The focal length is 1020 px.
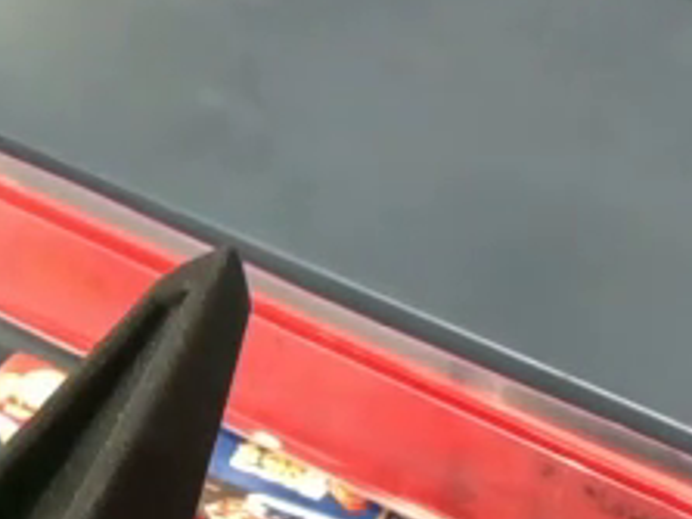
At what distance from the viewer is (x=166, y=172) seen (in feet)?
0.96

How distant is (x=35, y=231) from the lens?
306mm

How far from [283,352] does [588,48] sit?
0.13 m

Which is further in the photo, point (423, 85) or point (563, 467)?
point (423, 85)

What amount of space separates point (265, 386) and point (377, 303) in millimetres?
48

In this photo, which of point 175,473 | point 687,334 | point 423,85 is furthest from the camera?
point 423,85

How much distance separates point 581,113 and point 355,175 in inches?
2.66

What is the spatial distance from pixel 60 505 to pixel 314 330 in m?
0.18

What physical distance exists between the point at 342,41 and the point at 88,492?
0.806ft

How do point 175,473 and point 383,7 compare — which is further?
point 383,7

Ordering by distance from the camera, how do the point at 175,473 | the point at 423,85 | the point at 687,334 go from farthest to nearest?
1. the point at 423,85
2. the point at 687,334
3. the point at 175,473

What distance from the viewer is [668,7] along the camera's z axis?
31.6 cm

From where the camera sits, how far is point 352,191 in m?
0.28

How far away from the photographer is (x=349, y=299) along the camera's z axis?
26.2cm

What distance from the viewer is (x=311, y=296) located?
0.27 meters

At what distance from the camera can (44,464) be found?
0.10 meters

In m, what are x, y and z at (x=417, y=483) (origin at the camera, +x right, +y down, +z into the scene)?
(0.019, 0.060, 0.275)

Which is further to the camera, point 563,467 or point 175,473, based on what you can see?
point 563,467

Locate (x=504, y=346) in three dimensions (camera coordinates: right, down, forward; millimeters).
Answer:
(38, 21, 243)

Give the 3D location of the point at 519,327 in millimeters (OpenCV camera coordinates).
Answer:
(42, 17, 246)

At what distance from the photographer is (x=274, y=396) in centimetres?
28.7

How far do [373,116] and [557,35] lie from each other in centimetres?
6.5

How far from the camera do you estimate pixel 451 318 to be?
0.821ft
